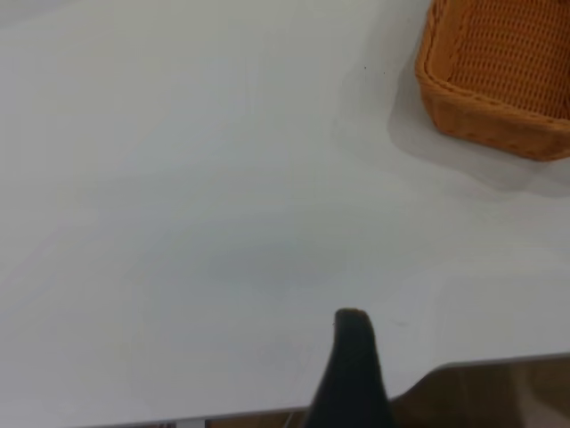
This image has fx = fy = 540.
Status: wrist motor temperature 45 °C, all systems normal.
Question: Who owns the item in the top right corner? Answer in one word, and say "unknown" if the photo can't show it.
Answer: Unknown

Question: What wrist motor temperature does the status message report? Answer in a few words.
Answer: 45 °C

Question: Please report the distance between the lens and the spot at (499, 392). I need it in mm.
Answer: ~1163 millimetres

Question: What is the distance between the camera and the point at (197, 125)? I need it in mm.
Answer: ~580 millimetres

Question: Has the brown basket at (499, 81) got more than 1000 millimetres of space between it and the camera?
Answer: No

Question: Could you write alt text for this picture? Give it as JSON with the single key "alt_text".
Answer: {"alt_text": "A mostly bare white tabletop with part of a woven brown basket at the top right and a blurry dark shape at the bottom edge."}

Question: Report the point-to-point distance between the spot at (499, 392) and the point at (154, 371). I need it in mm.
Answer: ~922 millimetres

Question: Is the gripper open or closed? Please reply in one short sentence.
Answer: I can't tell, because only one dark, blurry finger-like shape is visible at the bottom edge.

